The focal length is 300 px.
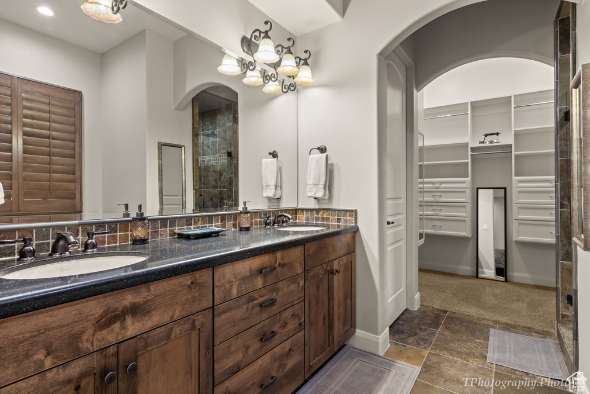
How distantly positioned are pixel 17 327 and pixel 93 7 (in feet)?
4.47

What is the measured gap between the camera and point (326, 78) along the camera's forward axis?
2.45 meters

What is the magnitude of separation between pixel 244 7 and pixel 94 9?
1079 millimetres

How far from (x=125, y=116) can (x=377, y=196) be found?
1.66 meters

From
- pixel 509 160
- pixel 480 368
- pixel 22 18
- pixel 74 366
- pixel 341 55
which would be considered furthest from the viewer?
pixel 509 160

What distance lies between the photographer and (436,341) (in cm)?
235

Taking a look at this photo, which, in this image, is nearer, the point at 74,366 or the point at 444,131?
the point at 74,366

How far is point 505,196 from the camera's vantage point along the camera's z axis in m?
3.81

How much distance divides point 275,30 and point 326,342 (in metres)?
2.35

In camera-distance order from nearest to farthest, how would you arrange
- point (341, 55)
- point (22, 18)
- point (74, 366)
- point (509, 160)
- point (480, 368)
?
1. point (74, 366)
2. point (22, 18)
3. point (480, 368)
4. point (341, 55)
5. point (509, 160)

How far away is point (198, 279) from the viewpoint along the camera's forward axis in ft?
3.70

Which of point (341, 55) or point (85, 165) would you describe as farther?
point (341, 55)

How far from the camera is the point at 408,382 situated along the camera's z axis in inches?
72.8

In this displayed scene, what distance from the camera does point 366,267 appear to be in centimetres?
227

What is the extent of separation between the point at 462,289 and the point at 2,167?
406 cm

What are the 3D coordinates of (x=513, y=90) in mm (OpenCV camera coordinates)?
(2729, -1323, 3773)

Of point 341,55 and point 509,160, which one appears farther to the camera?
point 509,160

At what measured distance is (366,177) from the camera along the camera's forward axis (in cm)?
224

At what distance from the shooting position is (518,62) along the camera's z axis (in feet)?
12.2

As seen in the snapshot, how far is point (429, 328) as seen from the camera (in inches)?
101

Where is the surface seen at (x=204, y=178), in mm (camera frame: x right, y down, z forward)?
(-586, -122, 1939)

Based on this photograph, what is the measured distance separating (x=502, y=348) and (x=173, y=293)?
244cm

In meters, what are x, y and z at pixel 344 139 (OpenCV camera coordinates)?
(0.38, -0.45, 2.35)
